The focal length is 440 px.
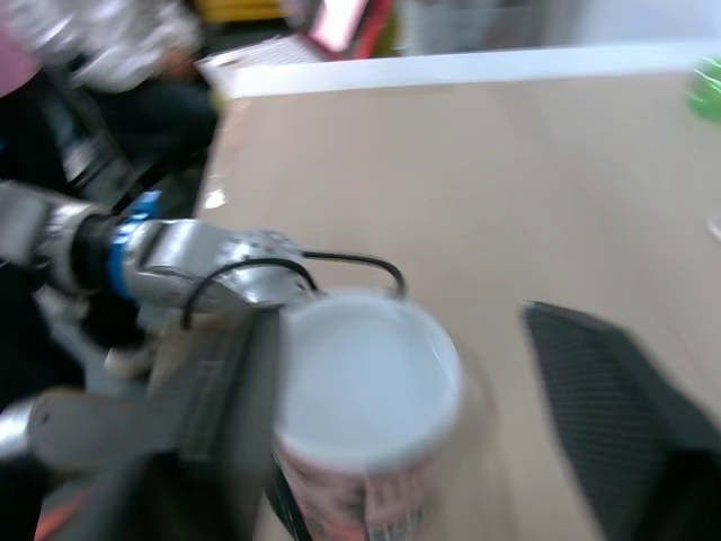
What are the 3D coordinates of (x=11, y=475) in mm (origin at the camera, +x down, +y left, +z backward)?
(197, 341, -419)

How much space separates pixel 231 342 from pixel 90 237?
0.29 metres

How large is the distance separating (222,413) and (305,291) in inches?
9.17

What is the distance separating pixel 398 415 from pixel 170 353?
0.26 m

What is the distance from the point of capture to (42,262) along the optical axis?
12.41 inches

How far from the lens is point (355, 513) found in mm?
146

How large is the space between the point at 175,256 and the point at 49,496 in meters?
0.34

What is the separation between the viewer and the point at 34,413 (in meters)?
0.43

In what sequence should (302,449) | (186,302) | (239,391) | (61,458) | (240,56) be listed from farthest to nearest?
(240,56)
(61,458)
(186,302)
(302,449)
(239,391)

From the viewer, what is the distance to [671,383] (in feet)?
0.22

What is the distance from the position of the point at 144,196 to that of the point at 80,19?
3.661ft

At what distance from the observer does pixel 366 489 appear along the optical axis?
0.438 ft

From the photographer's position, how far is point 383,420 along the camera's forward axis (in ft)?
0.43

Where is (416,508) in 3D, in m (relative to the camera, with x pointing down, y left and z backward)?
(0.090, -0.020, -0.166)

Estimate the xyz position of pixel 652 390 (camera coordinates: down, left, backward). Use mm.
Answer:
(18, -45, -67)

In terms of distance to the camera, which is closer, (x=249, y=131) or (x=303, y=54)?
(x=249, y=131)

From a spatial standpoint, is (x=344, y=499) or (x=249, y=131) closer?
(x=344, y=499)

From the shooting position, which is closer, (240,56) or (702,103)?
(702,103)

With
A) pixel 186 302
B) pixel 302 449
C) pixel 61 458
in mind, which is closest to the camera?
pixel 302 449

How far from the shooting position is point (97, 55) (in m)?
1.17

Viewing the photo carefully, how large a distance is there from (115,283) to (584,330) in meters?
0.32

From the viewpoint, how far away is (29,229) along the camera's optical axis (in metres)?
0.32

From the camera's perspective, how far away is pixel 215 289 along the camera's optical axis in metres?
0.29
